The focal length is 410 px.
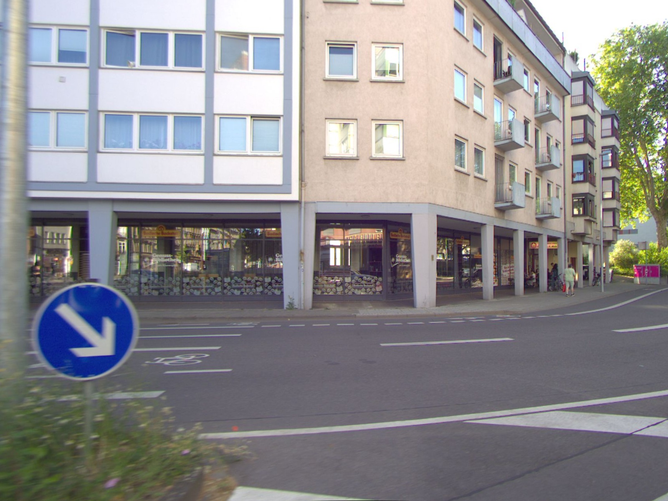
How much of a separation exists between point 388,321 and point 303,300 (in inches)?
207

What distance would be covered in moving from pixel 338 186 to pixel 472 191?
6.45 meters

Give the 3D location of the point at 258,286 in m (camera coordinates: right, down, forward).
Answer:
(-3.78, 1.76, 21.16)

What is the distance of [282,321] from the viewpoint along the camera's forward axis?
10.6m

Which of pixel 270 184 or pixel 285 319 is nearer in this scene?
pixel 285 319

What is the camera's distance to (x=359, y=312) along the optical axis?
12387 millimetres

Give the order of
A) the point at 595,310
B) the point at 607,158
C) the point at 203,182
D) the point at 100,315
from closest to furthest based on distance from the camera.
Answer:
the point at 595,310, the point at 100,315, the point at 203,182, the point at 607,158

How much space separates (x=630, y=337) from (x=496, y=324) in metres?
2.59

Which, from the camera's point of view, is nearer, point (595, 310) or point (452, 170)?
point (595, 310)

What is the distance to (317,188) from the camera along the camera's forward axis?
49.2 feet

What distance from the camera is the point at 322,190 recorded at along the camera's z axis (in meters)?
15.0

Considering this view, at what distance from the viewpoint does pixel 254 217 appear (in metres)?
19.3

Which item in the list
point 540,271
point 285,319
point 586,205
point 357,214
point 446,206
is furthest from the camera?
point 586,205

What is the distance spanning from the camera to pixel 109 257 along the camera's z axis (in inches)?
601

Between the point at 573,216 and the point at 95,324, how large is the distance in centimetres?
2866

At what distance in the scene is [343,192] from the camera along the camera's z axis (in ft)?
49.2

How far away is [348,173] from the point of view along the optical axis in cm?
1503

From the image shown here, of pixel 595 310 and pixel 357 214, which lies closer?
pixel 595 310

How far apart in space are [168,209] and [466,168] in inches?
495

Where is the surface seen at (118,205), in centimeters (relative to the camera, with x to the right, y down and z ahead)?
(-815, -163, 1627)

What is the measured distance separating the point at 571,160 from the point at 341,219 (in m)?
19.9

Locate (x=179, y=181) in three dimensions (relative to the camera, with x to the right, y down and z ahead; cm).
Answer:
(-527, -225, 1452)

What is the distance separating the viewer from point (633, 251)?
39784mm
